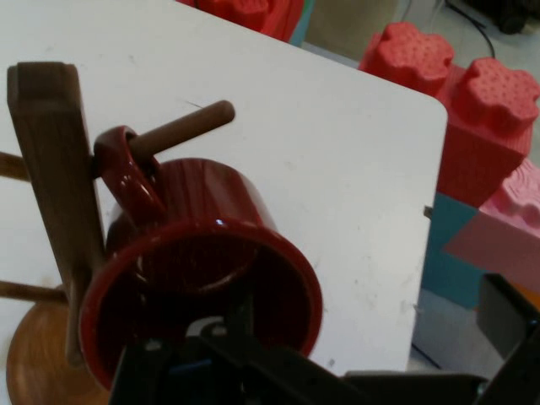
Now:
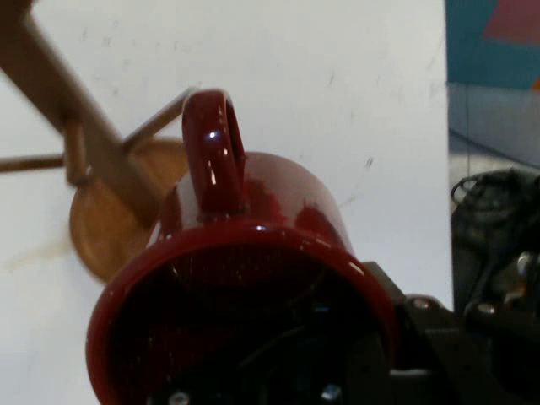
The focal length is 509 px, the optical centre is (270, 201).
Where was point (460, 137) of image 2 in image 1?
hidden
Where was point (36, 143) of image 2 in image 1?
[8, 240]
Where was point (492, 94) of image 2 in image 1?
[439, 302]
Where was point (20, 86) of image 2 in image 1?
[52, 237]
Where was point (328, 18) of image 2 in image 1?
[325, 209]
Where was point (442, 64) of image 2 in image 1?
[416, 285]
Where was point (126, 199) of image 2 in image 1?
hidden
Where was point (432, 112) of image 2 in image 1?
[399, 329]
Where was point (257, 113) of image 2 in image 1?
hidden
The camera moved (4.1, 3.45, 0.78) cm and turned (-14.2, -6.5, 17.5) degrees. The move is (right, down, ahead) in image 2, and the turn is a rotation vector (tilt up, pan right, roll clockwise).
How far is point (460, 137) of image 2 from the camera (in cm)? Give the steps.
Match in image 1: hidden, so can't triangulate
Estimated depth ≈ 109.9 cm
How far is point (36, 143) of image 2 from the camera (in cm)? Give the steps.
Match in image 1: (8, 240)
Lens distortion: small
With the camera's turn undone = (8, 240) rotated by (14.2, 6.5, -17.5) degrees = (82, 181)
Parallax in x = 82 - 36 = 46 px
Pixels from centre = 82 - 270 = -188 px
Depth = (focal length * move right - pixels from centre * move ahead) / parallax = (509 * 4.1 - (-188) * 0.78) / 46 = (2086.9 - (-146.64)) / 46 = 2233.54 / 46 = 48.6 cm
